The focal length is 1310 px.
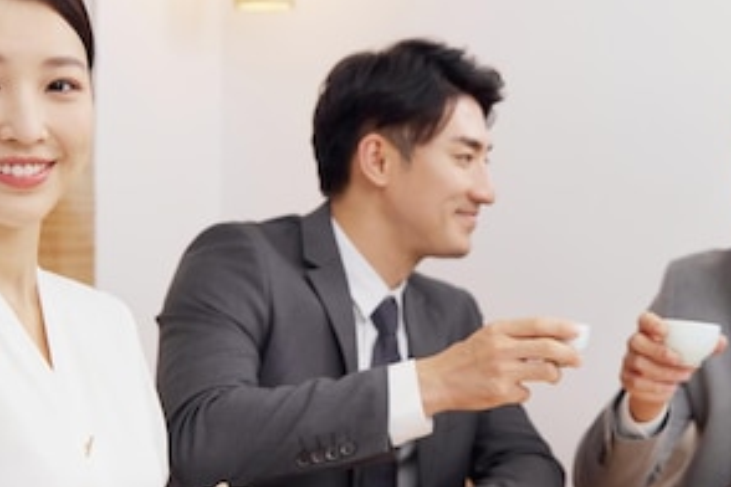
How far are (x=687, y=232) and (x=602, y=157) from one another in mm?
263

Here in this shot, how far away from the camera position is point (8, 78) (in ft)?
4.24

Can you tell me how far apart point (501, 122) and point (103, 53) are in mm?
947

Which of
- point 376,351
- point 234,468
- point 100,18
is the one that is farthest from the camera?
point 100,18

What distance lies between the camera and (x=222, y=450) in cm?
179

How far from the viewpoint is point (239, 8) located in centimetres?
327

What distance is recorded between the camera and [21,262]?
4.49 ft

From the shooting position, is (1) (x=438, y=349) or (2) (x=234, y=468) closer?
(2) (x=234, y=468)

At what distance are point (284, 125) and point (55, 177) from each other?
82.8 inches

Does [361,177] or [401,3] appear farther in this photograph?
[401,3]

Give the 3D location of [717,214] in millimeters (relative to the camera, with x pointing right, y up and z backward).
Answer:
(802, 65, -2994)

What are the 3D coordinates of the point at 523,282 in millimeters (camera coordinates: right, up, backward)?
(382, -93, -3171)

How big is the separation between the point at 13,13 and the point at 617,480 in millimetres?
1246

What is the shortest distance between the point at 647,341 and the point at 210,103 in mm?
1814

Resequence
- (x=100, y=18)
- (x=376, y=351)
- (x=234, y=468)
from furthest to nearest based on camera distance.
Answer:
(x=100, y=18) → (x=376, y=351) → (x=234, y=468)

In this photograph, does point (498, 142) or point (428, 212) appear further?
point (498, 142)

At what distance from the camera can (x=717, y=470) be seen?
87.4 inches

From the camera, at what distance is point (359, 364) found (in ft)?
6.77

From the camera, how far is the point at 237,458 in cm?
179

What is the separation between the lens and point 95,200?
302cm

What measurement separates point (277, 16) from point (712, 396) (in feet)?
5.50

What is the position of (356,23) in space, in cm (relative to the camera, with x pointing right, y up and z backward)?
(-2, 55, -334)

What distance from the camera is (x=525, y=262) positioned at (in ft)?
10.4
